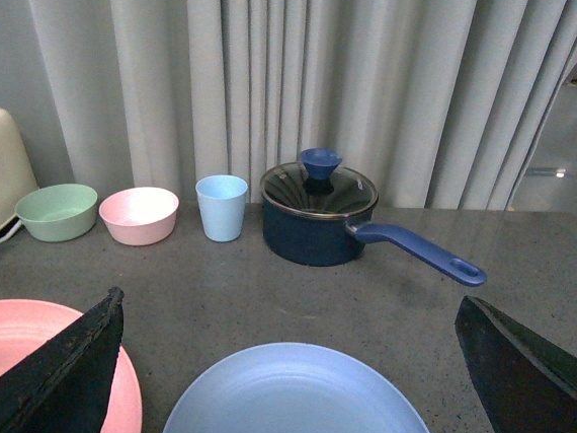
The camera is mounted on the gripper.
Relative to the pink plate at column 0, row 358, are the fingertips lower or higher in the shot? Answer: Higher
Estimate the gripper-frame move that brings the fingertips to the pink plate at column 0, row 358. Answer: Left: 0.260 meters, down: 0.250 meters and forward: 0.196 meters
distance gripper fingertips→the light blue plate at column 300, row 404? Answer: 0.310 meters
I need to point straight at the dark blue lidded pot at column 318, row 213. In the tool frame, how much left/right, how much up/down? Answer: Right: 0.073 meters and down: 0.183 meters
